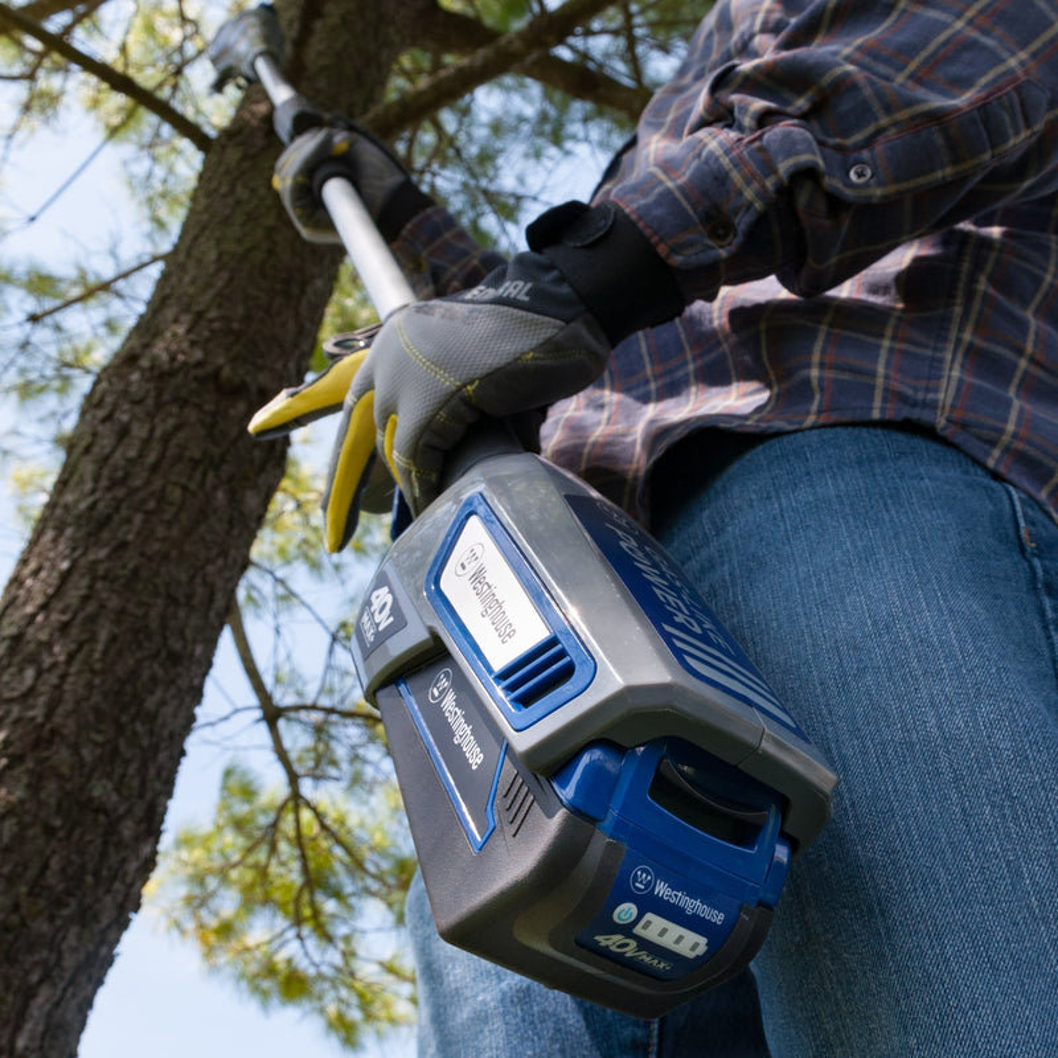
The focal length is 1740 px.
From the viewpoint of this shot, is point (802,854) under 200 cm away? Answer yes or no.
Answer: yes
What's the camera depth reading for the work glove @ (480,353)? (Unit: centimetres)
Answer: 80.7 cm
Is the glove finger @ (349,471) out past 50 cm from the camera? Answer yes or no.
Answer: yes
